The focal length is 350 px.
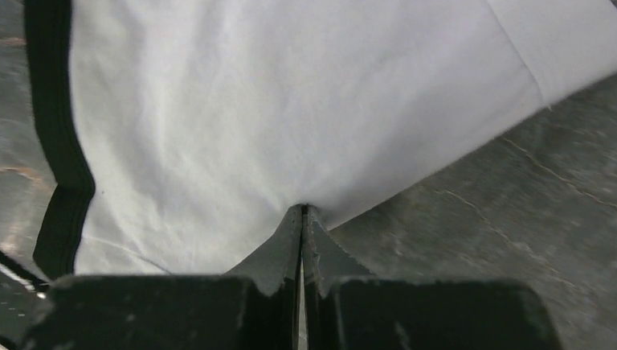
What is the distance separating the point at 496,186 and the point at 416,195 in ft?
0.105

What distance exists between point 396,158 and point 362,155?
1.3 cm

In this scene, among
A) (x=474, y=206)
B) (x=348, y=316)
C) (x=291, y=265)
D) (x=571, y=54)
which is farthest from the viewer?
(x=474, y=206)

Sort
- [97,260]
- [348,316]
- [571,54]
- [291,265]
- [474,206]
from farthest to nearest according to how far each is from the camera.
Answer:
[97,260] → [474,206] → [571,54] → [291,265] → [348,316]

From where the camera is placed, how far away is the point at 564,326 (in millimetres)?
152

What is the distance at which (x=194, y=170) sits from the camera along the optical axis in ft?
0.496

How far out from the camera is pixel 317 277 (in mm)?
75

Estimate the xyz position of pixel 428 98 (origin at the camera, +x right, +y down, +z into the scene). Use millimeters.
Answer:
(45, -29, 130)

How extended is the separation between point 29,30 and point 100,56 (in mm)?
36

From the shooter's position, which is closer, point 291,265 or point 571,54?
point 291,265

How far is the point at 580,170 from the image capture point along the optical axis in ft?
0.451

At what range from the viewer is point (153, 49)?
5.61 inches

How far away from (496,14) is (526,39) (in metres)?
0.014

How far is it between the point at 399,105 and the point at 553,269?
97 mm

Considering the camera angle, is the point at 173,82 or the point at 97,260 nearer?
the point at 173,82

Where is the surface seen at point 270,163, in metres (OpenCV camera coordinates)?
(-0.016, -0.005, 0.145)

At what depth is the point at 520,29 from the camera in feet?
0.402

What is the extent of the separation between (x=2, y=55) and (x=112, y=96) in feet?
0.189

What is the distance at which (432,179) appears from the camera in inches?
5.72

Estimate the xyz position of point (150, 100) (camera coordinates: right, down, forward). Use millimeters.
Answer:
(-68, -32, 148)

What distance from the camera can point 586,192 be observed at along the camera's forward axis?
0.456ft

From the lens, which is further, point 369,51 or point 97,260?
point 97,260

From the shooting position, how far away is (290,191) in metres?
0.146
